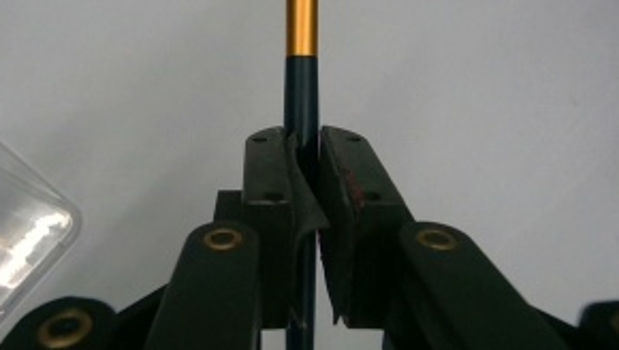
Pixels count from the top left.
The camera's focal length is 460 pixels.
Which has the larger depth value, pixel (509, 71) or pixel (348, 278)? Answer: Pixel (509, 71).
Is pixel (615, 20) nearer the camera than the slender pencil near (299, 50) is? Answer: No.
Which is nearer to us in this shot, pixel (129, 342) or pixel (75, 156)? Answer: Pixel (129, 342).
